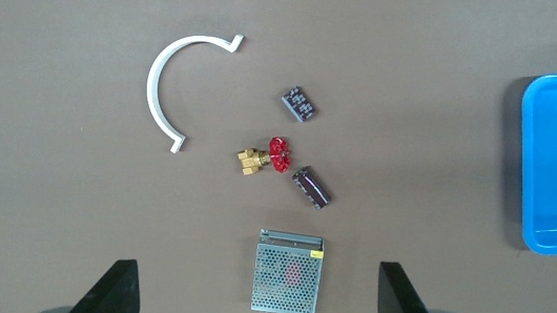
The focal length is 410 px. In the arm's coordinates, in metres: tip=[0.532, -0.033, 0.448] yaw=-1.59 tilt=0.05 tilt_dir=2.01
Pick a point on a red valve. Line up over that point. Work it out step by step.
Red valve: pixel (279, 152)
Spot straight below the gripper: (291, 137)
Gap right in the image ≈ -0.017 m
Gap up in the image ≈ -0.015 m
Image right, in the arm's axes = (cos(yaw), sin(yaw)) = (cos(-1.59), sin(-1.59)) = (-0.019, -1.000)
Image up, in the arm's axes = (-sin(yaw), cos(yaw)) = (1.000, -0.019)
Move = gap right × image right + gap up × image up = -0.017 × (-0.019, -1.000) + (-0.015) × (1.000, -0.019) = (-0.015, 0.017) m
Goal = tip + move = (0.532, -0.033) + (-0.015, 0.017) = (0.517, -0.016) m
Distance to move = √((-0.015)² + 0.017²) = 0.023 m
Lined up already (within 0.02 m)? 0.023 ≥ 0.02, so no
